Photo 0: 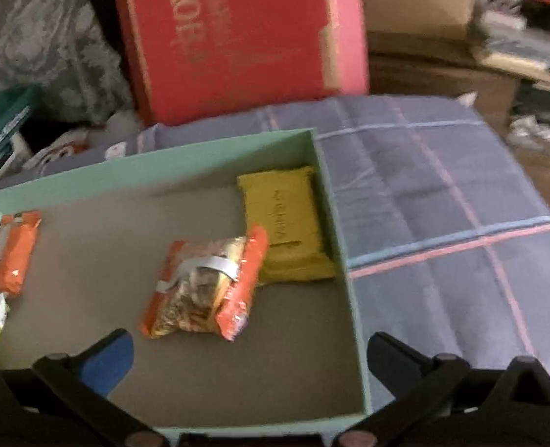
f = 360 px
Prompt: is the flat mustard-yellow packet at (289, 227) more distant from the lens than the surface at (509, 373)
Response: Yes.

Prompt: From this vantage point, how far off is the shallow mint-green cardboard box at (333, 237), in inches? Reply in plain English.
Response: The camera is 10.2 in from the shallow mint-green cardboard box at (333, 237).

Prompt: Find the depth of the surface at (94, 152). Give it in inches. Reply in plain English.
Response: 16.9 in.

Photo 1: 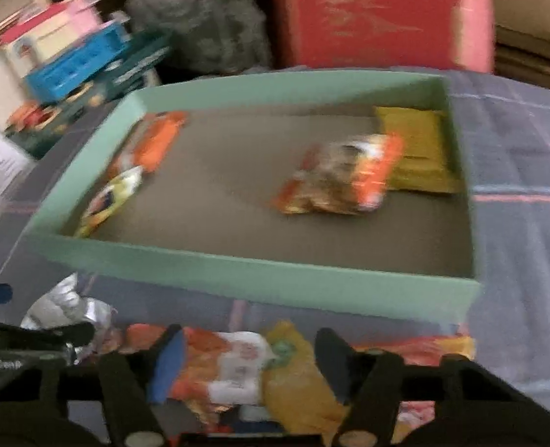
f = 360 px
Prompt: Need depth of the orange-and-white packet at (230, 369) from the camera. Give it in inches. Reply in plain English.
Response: 8.5 in from the camera.

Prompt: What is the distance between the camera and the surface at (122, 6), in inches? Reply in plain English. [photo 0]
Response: That's 16.8 in.

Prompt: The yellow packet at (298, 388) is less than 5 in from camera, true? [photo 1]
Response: No.

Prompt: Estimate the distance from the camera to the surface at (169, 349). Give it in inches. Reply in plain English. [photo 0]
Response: Roughly 10.1 in from the viewpoint.

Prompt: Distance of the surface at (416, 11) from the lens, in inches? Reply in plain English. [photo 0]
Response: The camera is 19.0 in from the surface at (416, 11).

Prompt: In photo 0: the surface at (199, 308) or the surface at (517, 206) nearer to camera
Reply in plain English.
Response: The surface at (199, 308), I think.

